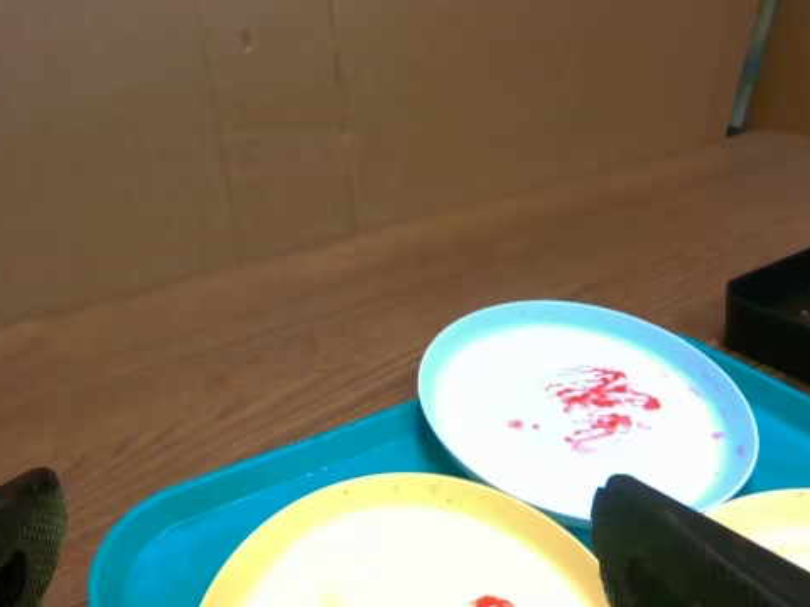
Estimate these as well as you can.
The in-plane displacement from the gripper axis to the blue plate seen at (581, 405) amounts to 160 mm right and 137 mm down.
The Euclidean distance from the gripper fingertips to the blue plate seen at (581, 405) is 299 mm.
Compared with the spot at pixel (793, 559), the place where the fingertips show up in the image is higher.
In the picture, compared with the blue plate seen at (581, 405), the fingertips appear lower.
